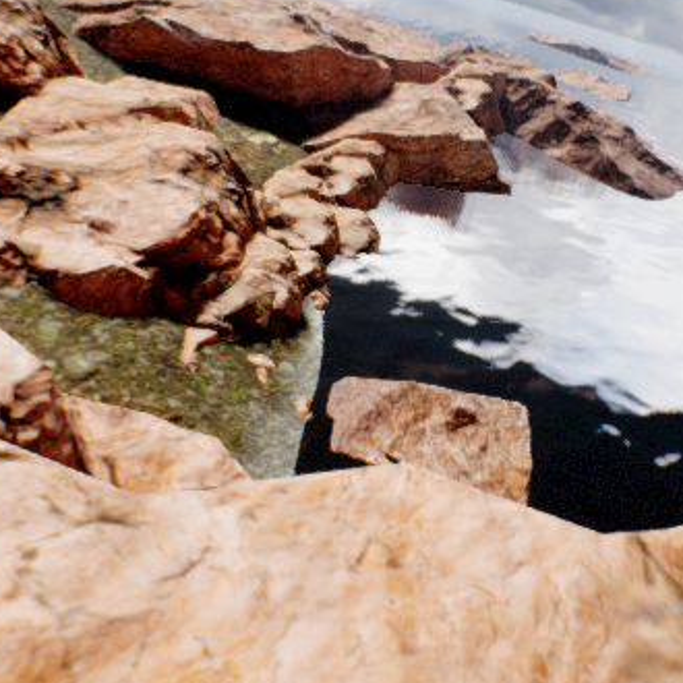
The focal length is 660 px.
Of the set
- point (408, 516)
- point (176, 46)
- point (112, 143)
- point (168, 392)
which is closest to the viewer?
point (408, 516)

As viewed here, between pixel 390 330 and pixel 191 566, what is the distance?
42.8 m

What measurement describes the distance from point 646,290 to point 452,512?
6452cm

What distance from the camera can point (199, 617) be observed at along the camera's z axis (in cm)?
978

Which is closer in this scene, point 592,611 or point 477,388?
point 592,611

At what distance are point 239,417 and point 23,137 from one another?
26.8 metres

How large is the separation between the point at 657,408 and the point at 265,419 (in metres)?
30.2

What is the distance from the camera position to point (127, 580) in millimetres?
9846

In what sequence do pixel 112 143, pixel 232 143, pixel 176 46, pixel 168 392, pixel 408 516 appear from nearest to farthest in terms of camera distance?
1. pixel 408 516
2. pixel 168 392
3. pixel 112 143
4. pixel 232 143
5. pixel 176 46

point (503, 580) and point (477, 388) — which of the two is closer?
point (503, 580)

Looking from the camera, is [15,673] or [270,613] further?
[270,613]

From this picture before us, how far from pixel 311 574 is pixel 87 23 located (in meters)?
78.8

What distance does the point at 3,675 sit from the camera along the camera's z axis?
8.19m

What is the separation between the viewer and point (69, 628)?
8.87 meters

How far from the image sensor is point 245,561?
10.9 metres

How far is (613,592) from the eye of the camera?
11.0 metres

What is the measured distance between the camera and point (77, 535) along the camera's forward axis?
10213 millimetres

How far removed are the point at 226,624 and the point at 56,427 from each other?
28.3ft

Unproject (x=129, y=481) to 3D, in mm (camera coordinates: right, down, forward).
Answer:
(-7494, 4870, 27683)

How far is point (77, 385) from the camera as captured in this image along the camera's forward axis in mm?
37290

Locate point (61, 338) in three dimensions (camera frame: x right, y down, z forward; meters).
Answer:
(-14.47, -0.58, 39.24)

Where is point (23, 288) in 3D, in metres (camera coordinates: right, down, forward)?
(-17.23, -3.38, 40.98)

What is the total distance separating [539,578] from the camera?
10912 mm
